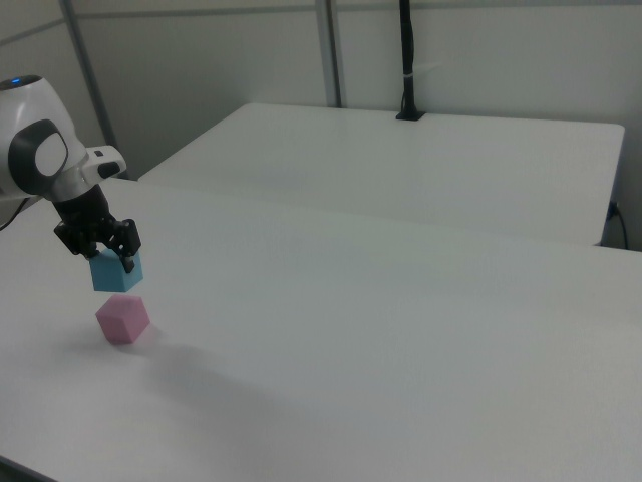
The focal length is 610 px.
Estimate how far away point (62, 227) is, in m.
1.019
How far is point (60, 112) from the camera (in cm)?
87.0
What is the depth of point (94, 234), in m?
0.991
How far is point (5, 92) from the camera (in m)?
0.818
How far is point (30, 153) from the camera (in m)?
0.790
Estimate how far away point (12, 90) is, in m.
0.818
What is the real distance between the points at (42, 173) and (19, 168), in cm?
3.0
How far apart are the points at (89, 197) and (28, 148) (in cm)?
16.5
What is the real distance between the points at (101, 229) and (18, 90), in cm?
25.6
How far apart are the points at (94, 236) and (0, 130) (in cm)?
24.7
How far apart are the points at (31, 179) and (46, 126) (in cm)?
8.2
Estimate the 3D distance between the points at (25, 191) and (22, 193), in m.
0.007
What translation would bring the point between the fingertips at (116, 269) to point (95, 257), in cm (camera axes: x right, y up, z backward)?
-3.2, 2.1, 1.3
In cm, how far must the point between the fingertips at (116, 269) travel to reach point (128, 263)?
4.2
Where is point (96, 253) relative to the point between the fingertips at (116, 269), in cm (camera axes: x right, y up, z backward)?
-3.1, 2.8, 1.0
